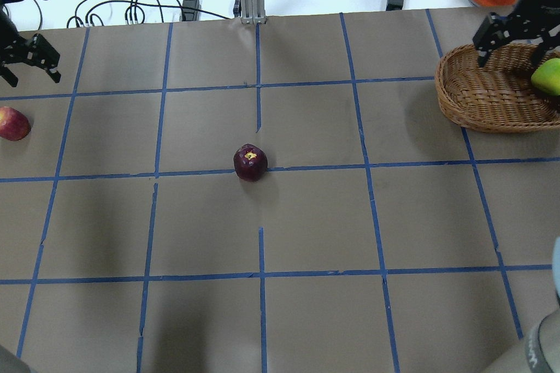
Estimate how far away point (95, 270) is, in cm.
80.4
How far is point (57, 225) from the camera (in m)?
0.856
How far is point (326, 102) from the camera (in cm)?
94.8
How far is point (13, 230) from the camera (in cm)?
86.2
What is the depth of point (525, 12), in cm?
58.0
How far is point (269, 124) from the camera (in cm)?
93.6
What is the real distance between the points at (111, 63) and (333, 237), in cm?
74.6
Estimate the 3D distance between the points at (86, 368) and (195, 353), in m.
0.210
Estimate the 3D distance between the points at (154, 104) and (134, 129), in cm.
8.8
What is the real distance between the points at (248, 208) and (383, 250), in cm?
30.0
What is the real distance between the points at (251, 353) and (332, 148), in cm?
47.8
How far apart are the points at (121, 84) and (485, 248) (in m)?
0.937
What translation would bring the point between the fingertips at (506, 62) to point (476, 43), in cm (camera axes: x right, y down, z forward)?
-7.9, -1.9, -4.2
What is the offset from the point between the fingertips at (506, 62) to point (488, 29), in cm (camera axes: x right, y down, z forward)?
-7.8, -3.2, -7.3
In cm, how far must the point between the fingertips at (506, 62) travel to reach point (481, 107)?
22.7
